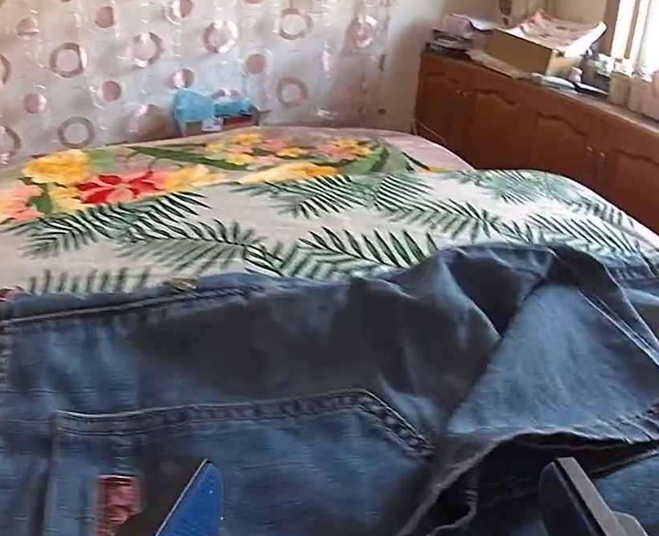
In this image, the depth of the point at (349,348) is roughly 20.6 cm.
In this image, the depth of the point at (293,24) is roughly 189.8 cm.
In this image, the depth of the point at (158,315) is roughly 20.6 cm.
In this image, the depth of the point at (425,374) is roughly 20.1 cm.
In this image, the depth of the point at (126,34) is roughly 167.7 cm.
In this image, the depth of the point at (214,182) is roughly 108.4 cm.
